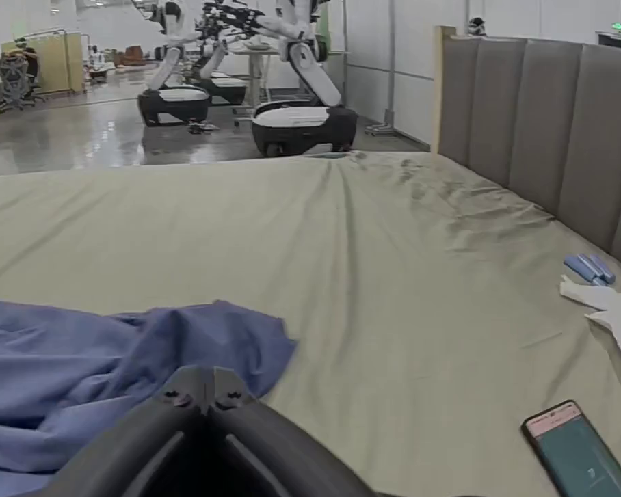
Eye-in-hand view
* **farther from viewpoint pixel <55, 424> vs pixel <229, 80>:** pixel <229, 80>
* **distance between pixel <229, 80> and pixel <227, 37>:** 57.5 cm
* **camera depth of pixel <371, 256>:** 58.3 cm
